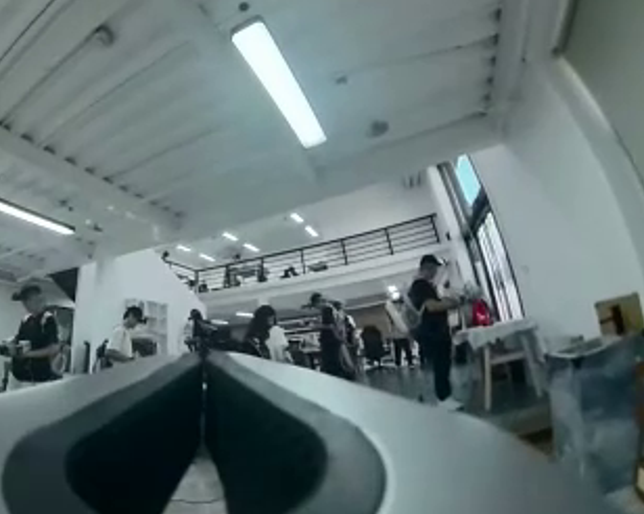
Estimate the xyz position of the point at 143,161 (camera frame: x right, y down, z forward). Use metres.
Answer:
(-1.588, -0.851, 2.446)

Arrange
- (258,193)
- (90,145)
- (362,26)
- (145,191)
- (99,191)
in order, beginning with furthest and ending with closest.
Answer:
(258,193), (145,191), (99,191), (90,145), (362,26)

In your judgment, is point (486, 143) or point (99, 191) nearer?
point (99, 191)

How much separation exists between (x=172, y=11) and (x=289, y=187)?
2.315 metres

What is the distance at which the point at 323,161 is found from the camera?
10.459 ft

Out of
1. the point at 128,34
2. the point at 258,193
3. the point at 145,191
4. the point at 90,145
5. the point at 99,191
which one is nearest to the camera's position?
the point at 128,34

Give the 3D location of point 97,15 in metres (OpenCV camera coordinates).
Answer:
(-1.107, -1.292, 1.066)

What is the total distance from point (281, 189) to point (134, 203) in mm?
1657

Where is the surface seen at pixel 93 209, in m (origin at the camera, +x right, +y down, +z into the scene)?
(-2.647, -0.487, 3.009)

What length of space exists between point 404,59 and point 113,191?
2917 millimetres

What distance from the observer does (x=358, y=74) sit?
6.988 ft

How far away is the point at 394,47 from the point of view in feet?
6.432

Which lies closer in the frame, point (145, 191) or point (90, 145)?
point (90, 145)

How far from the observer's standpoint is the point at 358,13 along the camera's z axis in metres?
1.632

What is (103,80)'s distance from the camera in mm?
1485

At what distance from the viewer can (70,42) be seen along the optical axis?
113.5cm

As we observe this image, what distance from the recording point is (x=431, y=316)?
335.3 centimetres

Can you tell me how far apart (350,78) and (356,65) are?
0.378 feet

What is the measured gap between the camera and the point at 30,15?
0.869m

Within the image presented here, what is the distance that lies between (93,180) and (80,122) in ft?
2.737

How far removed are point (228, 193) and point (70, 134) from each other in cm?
184.1

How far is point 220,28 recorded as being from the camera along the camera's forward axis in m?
1.456
